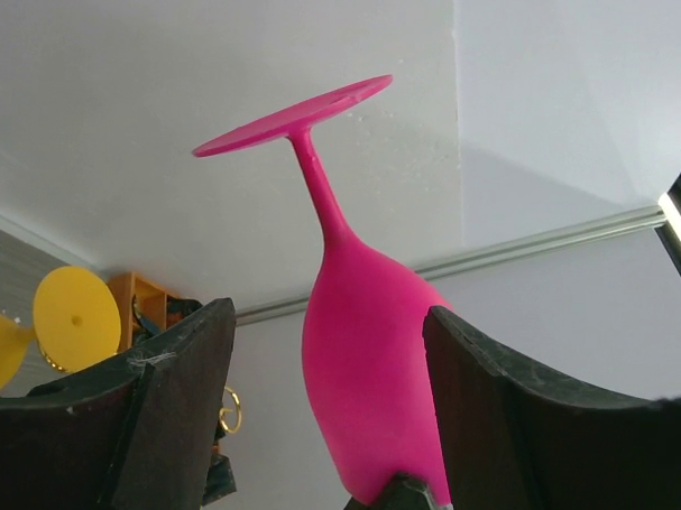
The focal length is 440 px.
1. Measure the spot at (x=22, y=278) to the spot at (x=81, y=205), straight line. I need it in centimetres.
11.7
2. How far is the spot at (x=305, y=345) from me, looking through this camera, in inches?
7.5
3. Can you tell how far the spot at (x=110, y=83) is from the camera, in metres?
0.419
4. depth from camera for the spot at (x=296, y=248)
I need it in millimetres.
750
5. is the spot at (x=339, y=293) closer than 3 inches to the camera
nope
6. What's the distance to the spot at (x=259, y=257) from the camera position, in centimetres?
75.8
